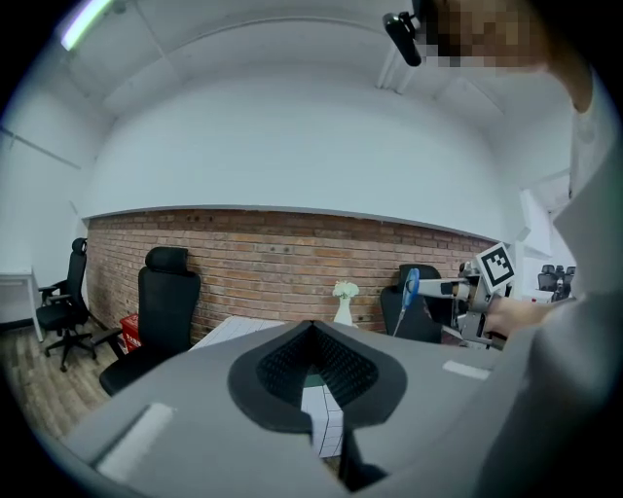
I'm wondering how far point <268, 260> is from point <348, 274>. Give it in millimeters. Tell me briefly.
Answer:
Around 497 millimetres, point to point.
I'm wondering how far point <356, 290> is from point <203, 284>. Give it in millimeters. Tell me briefly.
Answer:
Around 950 millimetres, point to point.
I'm wondering how far point <222, 179> is from point <243, 145>. Give it in millimeters. Tell me briefly.
Answer:
Around 261 millimetres, point to point.
Check if point <356, 290> is closer to camera than point <268, 260>.
Answer:
yes
